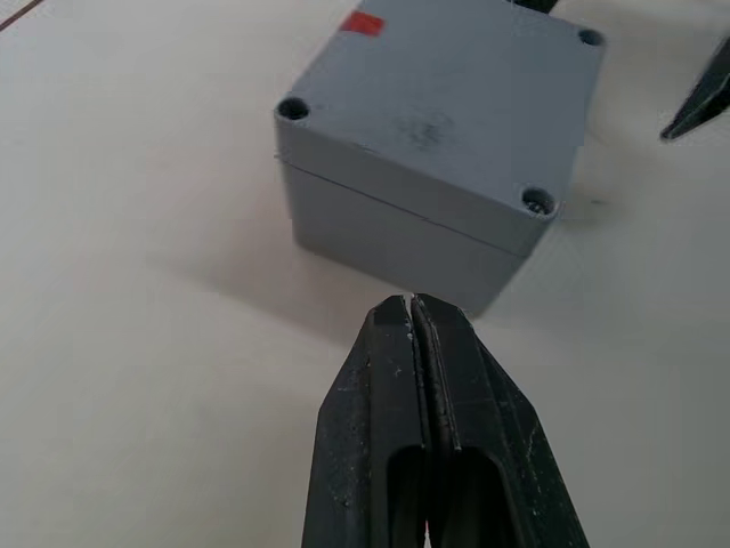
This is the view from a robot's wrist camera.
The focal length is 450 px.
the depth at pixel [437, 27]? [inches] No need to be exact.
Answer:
5 inches
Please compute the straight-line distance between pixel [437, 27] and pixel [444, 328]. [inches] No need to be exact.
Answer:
4 inches
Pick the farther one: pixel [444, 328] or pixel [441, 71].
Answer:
pixel [441, 71]
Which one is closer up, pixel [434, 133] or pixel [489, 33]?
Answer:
pixel [434, 133]
